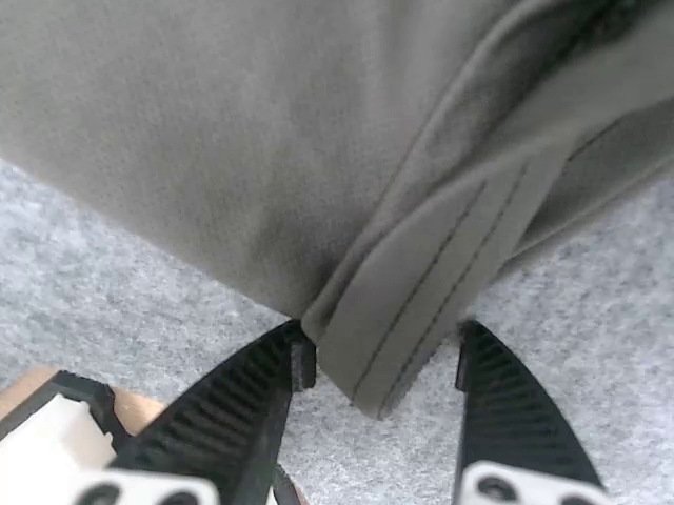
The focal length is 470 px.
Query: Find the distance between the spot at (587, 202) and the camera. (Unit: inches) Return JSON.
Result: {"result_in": 3.9}
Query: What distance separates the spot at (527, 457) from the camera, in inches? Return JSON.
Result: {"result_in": 3.2}
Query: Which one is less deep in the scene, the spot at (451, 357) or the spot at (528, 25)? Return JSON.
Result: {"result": "spot at (528, 25)"}
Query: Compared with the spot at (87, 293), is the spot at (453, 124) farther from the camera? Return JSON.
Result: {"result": false}
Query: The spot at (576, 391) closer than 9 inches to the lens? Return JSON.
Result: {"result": true}
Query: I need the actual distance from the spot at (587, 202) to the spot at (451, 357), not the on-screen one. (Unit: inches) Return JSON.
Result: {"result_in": 2.0}
